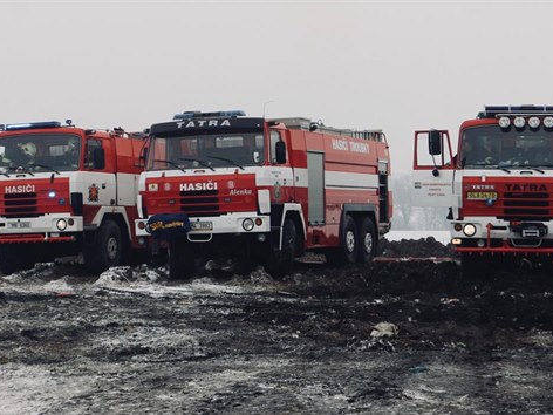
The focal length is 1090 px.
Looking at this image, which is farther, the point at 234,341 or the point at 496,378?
the point at 234,341

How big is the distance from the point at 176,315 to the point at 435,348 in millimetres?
3973

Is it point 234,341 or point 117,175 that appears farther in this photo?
point 117,175

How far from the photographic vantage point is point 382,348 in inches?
421

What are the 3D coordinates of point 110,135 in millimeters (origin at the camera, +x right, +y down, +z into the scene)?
(-3220, -1400, 21328)

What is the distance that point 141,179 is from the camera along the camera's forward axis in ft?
62.4

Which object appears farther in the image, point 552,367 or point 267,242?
point 267,242

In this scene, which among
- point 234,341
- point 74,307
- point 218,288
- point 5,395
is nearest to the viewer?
point 5,395

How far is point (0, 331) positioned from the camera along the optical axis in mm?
12024

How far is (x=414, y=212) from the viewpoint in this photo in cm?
6564

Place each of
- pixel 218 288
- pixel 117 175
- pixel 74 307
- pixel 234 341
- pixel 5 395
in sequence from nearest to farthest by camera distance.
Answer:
pixel 5 395
pixel 234 341
pixel 74 307
pixel 218 288
pixel 117 175

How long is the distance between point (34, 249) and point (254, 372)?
12.9 m

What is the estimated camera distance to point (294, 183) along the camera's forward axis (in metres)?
19.6

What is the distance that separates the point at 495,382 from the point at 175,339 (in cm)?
386

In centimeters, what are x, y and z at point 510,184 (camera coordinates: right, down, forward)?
(351, -34, 1636)

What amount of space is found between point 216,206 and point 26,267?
5216mm

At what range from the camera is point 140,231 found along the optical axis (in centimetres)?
1904

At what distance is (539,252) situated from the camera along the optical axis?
53.7 feet

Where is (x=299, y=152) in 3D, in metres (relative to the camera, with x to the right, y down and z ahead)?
(0.42, -1.00, 20.01)

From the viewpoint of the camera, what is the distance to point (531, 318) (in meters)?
12.6

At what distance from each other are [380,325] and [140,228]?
826 centimetres

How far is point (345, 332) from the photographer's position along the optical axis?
11.7 meters

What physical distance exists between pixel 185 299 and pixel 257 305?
4.79 feet
